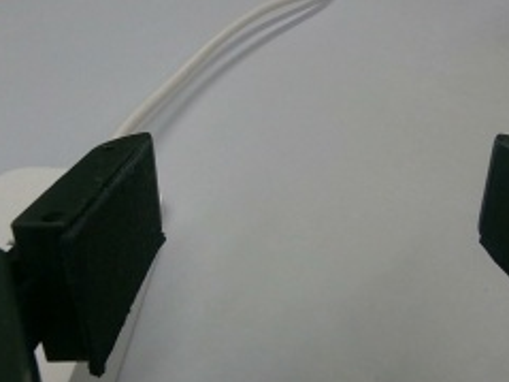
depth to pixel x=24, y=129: 10.7 inches
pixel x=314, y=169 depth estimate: 9.2 inches
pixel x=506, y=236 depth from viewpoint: 3.7 inches
